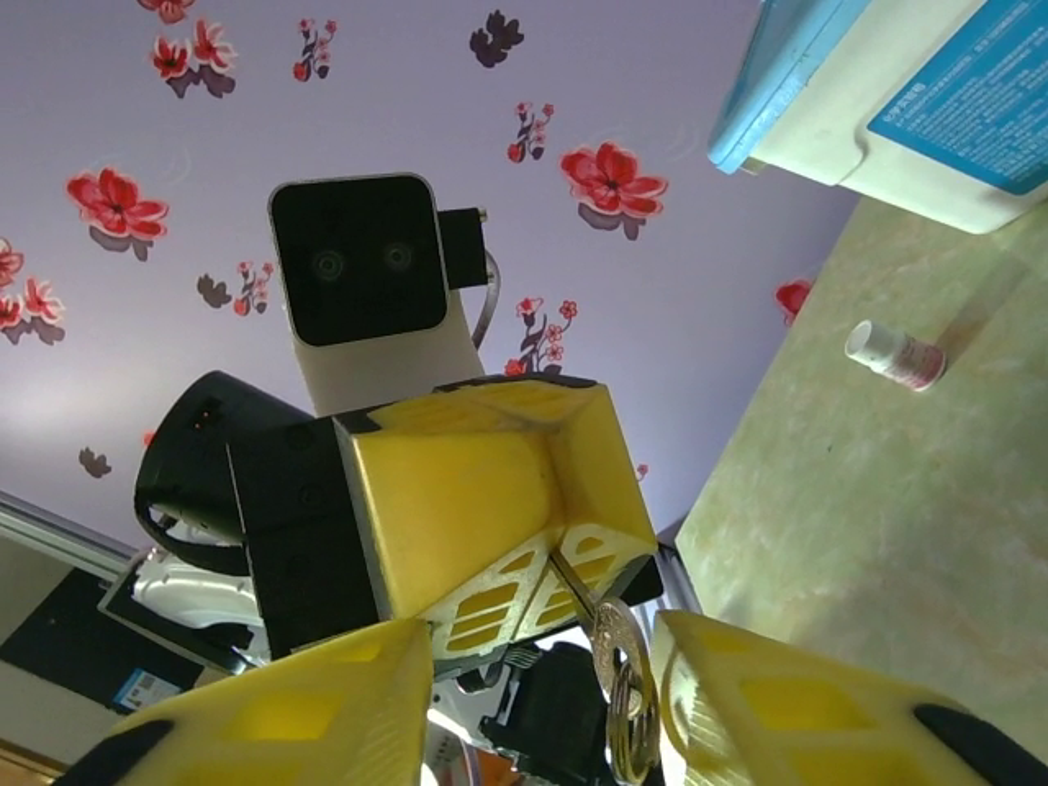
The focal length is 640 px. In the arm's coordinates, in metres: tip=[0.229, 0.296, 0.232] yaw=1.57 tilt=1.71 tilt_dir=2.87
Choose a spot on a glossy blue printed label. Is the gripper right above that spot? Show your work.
Glossy blue printed label: at (970, 113)
Spot straight below the gripper: (596, 670)
Gap right in the picture ≈ 0.233 m
Gap up in the picture ≈ 0.254 m
Picture right, in the arm's axes = (cos(yaw), sin(yaw)) = (cos(1.57), sin(1.57)) = (0.001, 1.000)
Picture up, in the arm's axes = (-sin(yaw), cos(yaw)) = (-1.000, 0.001)
Move = gap right · picture right + gap up · picture up = 0.233 · (0.001, 1.000) + 0.254 · (-1.000, 0.001) = (-0.254, 0.233) m
Target = tip + move = (0.229, 0.296) + (-0.254, 0.233) = (-0.025, 0.529) m
Length of the move = √((-0.254)² + 0.233²) = 0.345 m
Lined up (within 0.02 m)? 0.345 ≥ 0.02, so no
